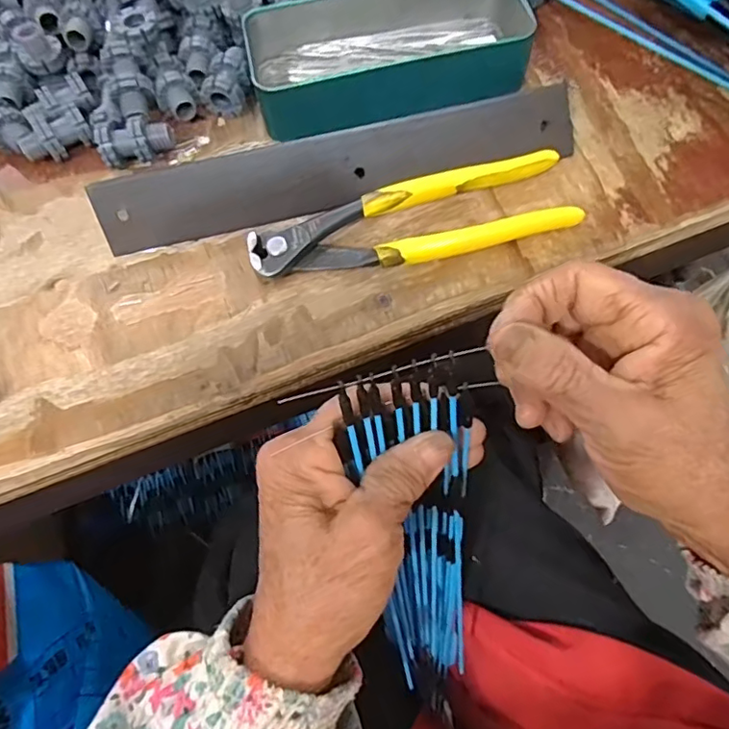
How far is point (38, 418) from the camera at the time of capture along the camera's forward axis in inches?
10.37

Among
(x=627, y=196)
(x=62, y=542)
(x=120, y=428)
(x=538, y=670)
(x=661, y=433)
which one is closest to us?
(x=661, y=433)

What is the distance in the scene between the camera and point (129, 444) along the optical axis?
0.857 feet

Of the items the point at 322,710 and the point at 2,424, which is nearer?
the point at 322,710

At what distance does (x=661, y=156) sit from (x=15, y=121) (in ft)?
1.166

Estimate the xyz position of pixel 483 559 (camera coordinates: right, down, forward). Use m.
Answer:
(0.077, 0.126, 0.362)

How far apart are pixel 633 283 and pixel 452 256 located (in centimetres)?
10.3

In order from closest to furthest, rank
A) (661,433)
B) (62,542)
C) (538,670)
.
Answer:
(661,433) → (538,670) → (62,542)

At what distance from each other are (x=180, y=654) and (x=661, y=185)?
32.5cm

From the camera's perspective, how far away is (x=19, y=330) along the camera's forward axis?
0.287 meters

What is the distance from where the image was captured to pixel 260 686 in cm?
19.6

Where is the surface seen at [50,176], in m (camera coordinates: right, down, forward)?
(-0.180, -0.108, 0.321)

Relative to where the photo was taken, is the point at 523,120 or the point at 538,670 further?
the point at 538,670

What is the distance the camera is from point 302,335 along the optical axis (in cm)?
27.3

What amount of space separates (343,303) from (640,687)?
0.277 meters

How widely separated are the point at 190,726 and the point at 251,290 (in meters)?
0.188

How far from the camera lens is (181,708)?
0.211 metres

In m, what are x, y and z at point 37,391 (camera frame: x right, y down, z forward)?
(-0.158, 0.013, 0.270)

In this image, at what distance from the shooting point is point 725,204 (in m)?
0.288

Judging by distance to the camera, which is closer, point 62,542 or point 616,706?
point 616,706

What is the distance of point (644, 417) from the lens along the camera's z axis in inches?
7.38

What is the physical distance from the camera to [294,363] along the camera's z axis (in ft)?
0.877

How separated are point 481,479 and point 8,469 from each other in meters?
0.266
